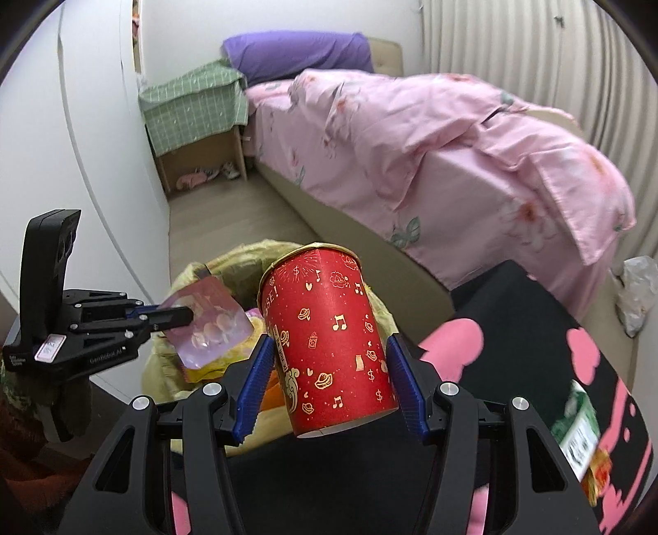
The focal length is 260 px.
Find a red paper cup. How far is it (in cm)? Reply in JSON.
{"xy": [330, 328], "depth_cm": 10.5}
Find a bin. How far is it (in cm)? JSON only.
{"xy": [246, 254], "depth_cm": 30.2}
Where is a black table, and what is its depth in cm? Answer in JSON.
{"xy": [514, 328], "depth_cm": 21.4}
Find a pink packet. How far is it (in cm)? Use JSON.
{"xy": [209, 328], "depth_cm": 20.8}
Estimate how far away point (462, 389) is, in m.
0.072
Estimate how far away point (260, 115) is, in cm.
115.3
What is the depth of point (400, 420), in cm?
16.3
